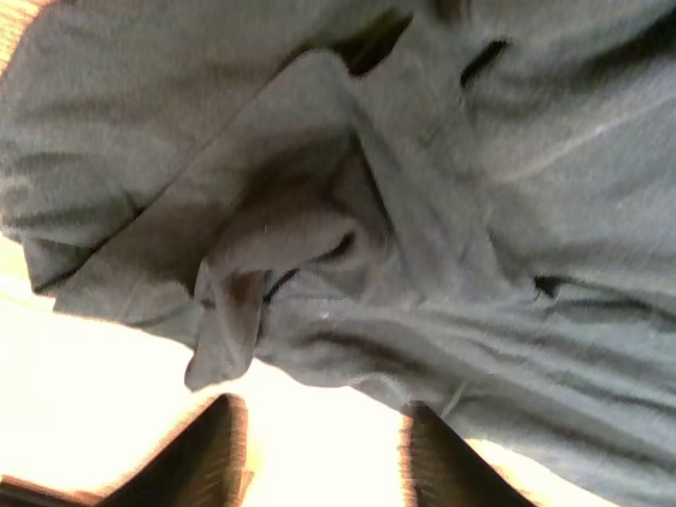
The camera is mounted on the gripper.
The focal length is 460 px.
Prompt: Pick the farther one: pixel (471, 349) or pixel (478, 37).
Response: pixel (471, 349)

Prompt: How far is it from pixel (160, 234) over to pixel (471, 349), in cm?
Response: 14

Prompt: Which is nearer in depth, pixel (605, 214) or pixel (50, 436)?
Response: pixel (605, 214)

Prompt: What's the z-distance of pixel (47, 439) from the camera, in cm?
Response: 29

